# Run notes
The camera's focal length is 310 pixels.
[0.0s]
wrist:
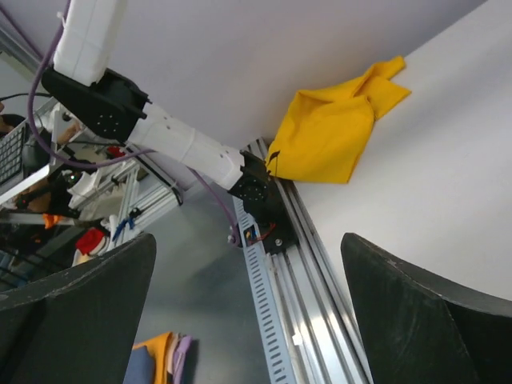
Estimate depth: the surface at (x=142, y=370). 54.4 cm
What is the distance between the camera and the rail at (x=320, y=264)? 53.8 cm
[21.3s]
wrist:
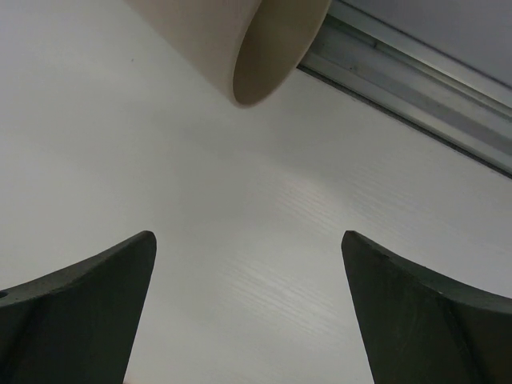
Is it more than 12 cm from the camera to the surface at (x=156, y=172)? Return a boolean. True
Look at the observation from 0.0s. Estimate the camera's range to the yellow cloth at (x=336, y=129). 72.5 cm
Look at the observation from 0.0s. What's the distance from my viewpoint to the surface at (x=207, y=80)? 77.9 cm
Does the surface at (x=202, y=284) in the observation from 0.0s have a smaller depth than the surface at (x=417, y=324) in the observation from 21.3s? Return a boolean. False
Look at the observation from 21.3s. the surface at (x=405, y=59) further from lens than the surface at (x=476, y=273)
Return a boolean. False
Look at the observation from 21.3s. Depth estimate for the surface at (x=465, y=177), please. 20.4 cm
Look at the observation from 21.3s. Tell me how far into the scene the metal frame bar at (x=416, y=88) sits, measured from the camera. 19.4 cm
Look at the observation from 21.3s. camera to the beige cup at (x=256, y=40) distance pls 19.4 cm
